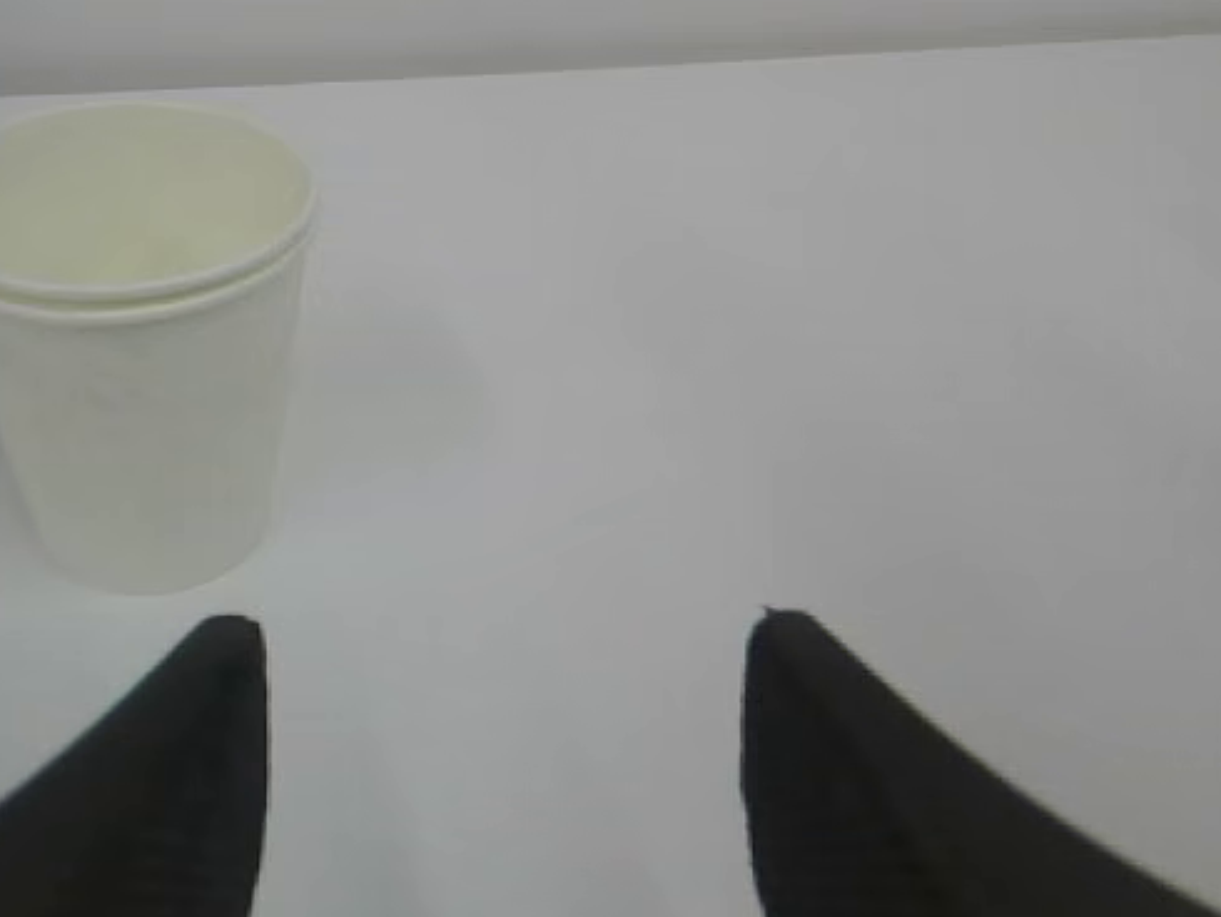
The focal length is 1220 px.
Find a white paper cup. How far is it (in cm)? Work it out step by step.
Location: (115, 247)
Edges: (68, 569), (133, 105)
Size in pixels = √((133 − 68)² + (569 − 105)²) = 469 px
Actual size ≈ 9.8 cm
Distance from the camera = focal length × actual size ÷ size in pixels = 1220 × 9.8 ÷ 469 = 25.5 cm
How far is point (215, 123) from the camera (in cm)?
25.7
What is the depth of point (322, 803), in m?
0.225
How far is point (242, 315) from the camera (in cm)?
22.0
